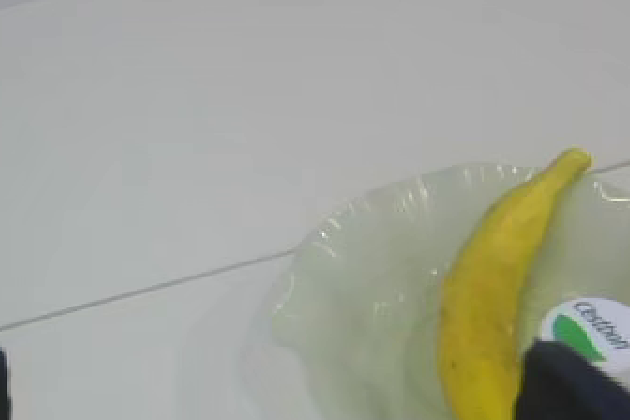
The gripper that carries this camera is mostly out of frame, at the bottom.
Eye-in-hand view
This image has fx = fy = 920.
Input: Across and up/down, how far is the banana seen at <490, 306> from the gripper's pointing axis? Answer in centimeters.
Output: Move the gripper 12.2 cm right and 16.4 cm down.
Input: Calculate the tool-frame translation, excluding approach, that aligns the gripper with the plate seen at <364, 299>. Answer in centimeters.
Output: The in-plane displacement from the gripper axis to the plate seen at <364, 299> amounts to 6.6 cm right and 19.2 cm down.
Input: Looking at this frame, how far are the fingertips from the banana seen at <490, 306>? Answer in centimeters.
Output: It's 37.6 cm.
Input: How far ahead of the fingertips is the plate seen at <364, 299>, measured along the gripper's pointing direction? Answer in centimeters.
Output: Around 37.1 cm forward.
